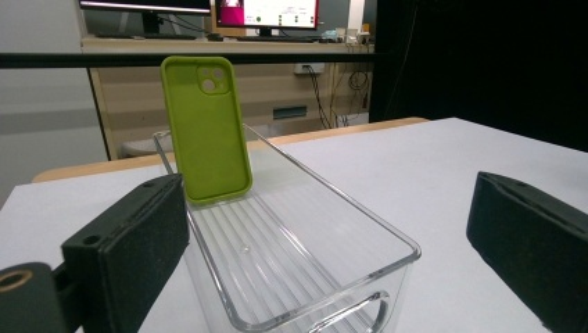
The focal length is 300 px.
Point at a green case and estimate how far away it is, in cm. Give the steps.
Position in the image: (203, 107)
Edges: (194, 58), (219, 198)
Size in pixels = √((219 - 194)² + (198 - 58)²) = 142 px
Real size ≈ 15.3 cm
Depth = focal length · real size / size in pixels = 300 · 15.3 / 142 = 32.3 cm
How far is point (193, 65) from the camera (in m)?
0.322
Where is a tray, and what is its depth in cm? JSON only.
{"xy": [298, 260], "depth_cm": 24.7}
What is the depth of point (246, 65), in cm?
149.4
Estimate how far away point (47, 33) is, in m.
1.054
